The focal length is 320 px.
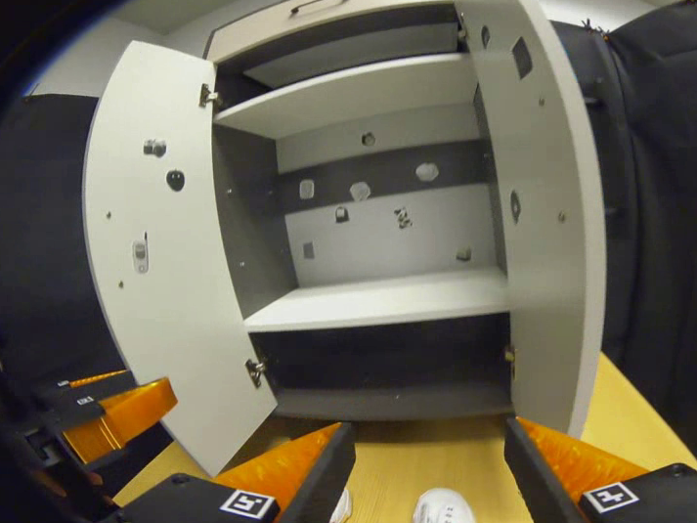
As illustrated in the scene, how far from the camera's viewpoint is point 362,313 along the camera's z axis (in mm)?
492

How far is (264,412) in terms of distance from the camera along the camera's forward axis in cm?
52.1

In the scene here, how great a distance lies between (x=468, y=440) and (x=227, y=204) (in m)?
0.70

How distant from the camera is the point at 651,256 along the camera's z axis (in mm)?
634

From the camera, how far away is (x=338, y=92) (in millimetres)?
508

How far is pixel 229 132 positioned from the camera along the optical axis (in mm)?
560

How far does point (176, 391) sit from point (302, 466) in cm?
35.7

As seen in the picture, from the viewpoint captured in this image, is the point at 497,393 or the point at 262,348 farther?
the point at 262,348

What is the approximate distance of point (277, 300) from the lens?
68.6cm

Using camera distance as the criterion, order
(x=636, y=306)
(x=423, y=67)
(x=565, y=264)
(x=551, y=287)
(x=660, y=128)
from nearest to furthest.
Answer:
1. (x=565, y=264)
2. (x=551, y=287)
3. (x=423, y=67)
4. (x=660, y=128)
5. (x=636, y=306)

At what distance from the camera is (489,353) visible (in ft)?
2.00

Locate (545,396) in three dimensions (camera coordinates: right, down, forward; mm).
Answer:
(195, 157, 243)

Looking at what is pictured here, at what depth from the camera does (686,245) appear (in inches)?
18.72

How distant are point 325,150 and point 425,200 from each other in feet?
0.94

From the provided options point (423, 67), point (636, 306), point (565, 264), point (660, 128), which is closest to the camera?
point (565, 264)

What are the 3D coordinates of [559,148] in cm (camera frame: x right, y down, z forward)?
(13.7, -9.4, 16.4)

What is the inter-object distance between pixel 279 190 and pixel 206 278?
0.36m

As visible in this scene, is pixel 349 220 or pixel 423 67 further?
pixel 349 220

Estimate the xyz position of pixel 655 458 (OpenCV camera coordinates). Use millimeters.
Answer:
(517, 401, 227)

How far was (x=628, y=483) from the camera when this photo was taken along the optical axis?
3.9 centimetres

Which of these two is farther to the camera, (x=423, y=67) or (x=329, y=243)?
(x=329, y=243)

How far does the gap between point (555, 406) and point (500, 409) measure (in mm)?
248

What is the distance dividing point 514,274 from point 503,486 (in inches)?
16.30
